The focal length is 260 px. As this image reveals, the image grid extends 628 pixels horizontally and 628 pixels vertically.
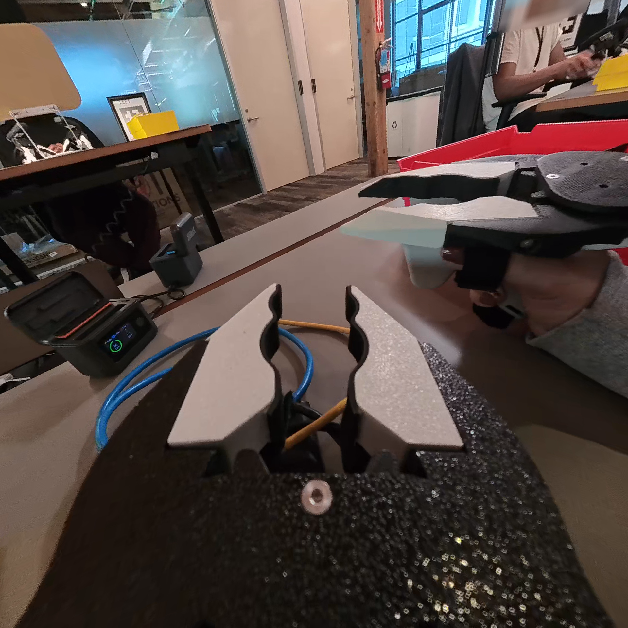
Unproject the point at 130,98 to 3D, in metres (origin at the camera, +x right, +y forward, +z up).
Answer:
(-1.260, 1.814, 1.480)

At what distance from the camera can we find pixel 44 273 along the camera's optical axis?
2.76 m

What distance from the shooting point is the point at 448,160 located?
0.38 meters

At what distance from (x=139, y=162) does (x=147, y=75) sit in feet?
8.19

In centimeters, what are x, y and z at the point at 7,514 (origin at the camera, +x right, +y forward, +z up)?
(-20.5, 17.6, -13.4)

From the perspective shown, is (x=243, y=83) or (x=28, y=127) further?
(x=243, y=83)

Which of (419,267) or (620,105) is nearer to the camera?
(419,267)

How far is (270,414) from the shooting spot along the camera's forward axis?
7.0cm

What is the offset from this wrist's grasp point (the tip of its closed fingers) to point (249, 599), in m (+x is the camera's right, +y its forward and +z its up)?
(-0.010, -0.114, -0.057)

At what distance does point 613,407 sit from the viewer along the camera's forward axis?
160 millimetres

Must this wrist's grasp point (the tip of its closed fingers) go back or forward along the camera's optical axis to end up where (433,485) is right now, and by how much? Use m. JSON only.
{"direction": "back", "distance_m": 0.100}

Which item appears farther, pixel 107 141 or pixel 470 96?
pixel 107 141

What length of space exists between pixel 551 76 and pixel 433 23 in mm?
4139

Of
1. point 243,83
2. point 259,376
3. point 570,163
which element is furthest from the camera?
point 243,83

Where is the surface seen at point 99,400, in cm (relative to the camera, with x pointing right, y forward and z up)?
(-19.9, 24.5, -8.0)

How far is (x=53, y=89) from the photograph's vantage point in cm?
101.3

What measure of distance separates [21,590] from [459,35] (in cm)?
612.2

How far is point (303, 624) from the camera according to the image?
0.120 ft

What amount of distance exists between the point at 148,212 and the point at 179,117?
2167 millimetres

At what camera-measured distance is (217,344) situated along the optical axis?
3.63 inches

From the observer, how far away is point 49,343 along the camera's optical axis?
9.70 inches

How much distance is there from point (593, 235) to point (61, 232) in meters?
2.16

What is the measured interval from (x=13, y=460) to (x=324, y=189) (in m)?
3.73

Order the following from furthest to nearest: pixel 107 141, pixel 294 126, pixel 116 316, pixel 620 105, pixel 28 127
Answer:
1. pixel 294 126
2. pixel 107 141
3. pixel 28 127
4. pixel 620 105
5. pixel 116 316

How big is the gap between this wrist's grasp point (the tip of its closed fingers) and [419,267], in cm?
7.6

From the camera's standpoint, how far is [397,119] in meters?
3.87

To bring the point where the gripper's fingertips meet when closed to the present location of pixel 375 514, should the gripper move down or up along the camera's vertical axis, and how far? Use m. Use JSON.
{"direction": "down", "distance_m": 0.051}
